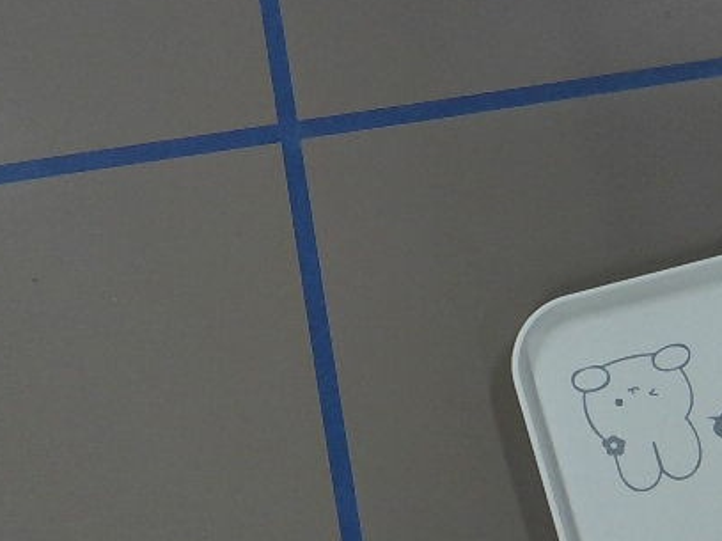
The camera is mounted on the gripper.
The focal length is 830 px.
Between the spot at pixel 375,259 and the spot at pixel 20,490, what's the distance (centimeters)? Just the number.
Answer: 20.1
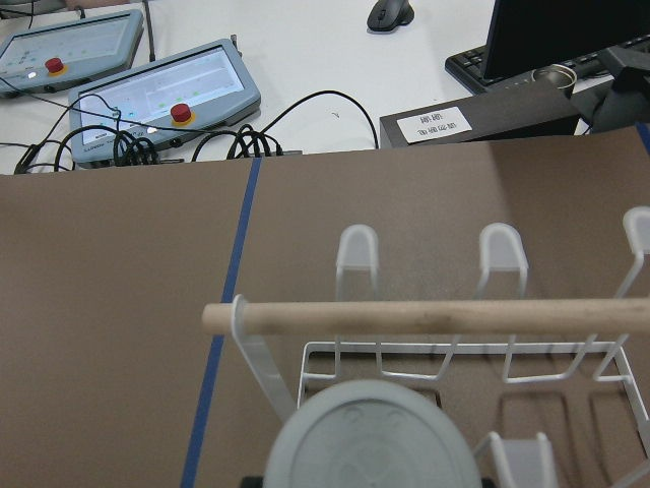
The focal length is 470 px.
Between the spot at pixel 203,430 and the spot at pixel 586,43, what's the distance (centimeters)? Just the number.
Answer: 53.9
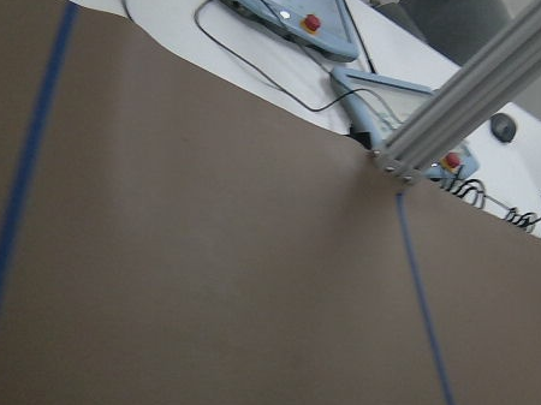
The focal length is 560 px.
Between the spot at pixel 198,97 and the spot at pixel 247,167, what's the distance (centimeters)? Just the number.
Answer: 8.4
